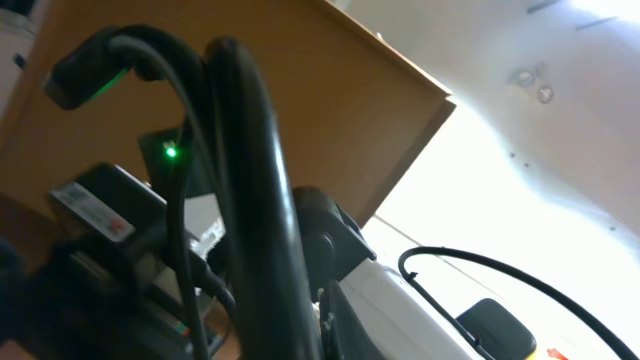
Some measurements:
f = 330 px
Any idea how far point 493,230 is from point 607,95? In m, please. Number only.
1.27
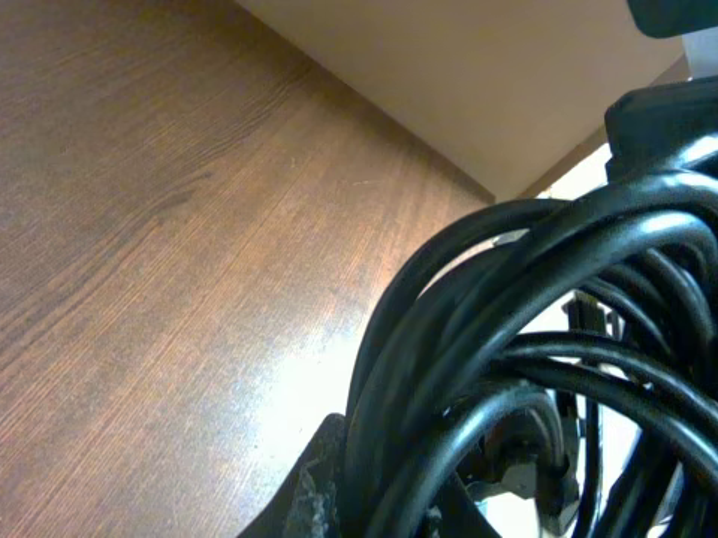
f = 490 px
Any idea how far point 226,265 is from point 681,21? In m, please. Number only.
0.42
